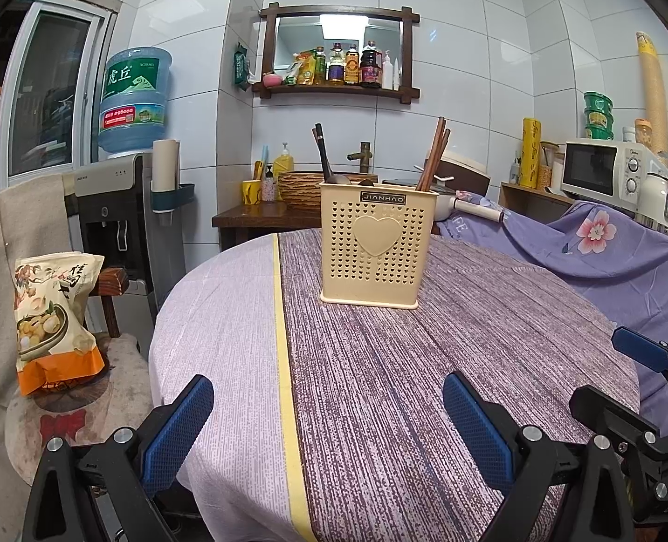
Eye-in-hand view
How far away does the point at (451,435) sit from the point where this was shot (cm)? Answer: roughly 18.1 centimeters
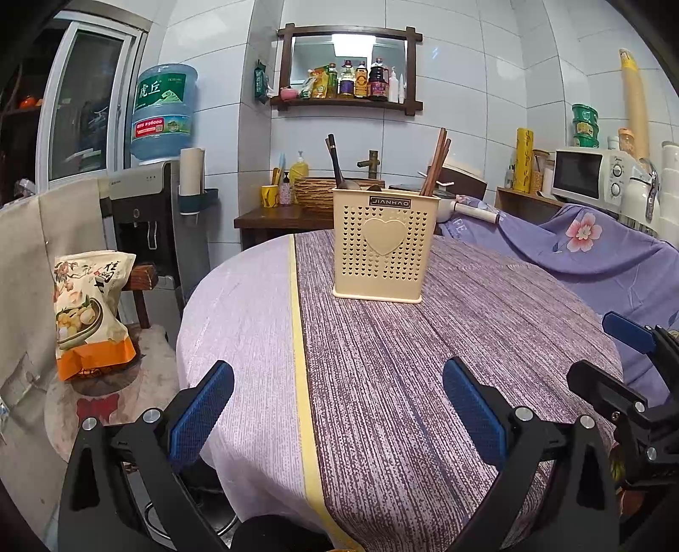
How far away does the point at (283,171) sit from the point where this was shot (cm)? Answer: roughly 125.4 centimeters
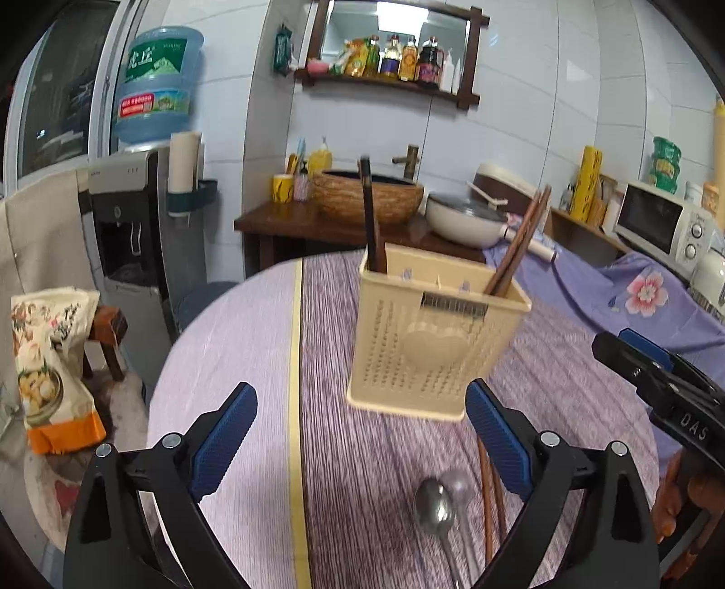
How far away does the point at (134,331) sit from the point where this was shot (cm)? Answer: roughly 76.4 centimeters
